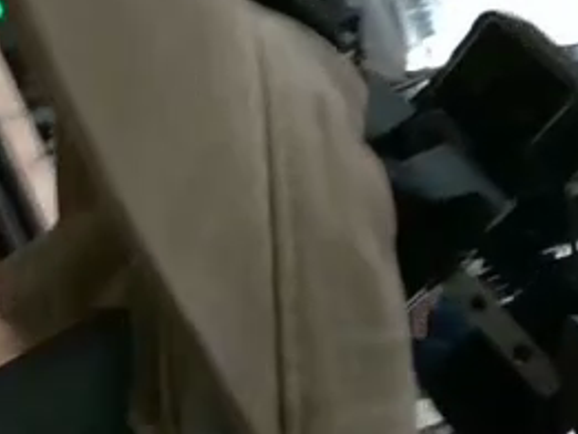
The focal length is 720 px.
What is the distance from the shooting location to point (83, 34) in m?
0.105

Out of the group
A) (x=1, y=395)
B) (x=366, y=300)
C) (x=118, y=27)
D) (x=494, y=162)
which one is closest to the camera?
(x=1, y=395)

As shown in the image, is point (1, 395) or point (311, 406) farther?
point (311, 406)

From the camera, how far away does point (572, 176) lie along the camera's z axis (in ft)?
0.921

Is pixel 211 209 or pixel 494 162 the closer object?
pixel 211 209

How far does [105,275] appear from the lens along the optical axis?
0.151 metres

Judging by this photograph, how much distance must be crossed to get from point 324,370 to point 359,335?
0.011m

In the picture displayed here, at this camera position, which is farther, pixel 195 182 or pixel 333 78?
pixel 333 78

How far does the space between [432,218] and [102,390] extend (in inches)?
5.98

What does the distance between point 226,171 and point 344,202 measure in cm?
3.1

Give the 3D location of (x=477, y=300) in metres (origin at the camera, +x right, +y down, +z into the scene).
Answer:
(0.063, 0.028, 0.240)

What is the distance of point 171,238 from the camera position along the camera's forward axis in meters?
0.117

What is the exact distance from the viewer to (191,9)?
11.9 centimetres

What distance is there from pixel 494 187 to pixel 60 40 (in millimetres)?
184

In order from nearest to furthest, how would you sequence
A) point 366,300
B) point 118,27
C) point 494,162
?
1. point 118,27
2. point 366,300
3. point 494,162

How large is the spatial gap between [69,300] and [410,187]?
111mm

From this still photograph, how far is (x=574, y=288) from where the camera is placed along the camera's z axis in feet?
0.761

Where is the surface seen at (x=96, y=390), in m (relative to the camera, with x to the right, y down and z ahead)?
(-0.024, 0.021, 0.089)

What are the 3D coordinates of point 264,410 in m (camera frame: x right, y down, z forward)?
(-0.004, 0.035, 0.129)

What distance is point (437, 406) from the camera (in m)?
0.239

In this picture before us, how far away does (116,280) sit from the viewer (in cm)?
15.0

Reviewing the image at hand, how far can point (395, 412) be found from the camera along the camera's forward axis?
14.7cm

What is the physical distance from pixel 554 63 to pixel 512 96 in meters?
0.018
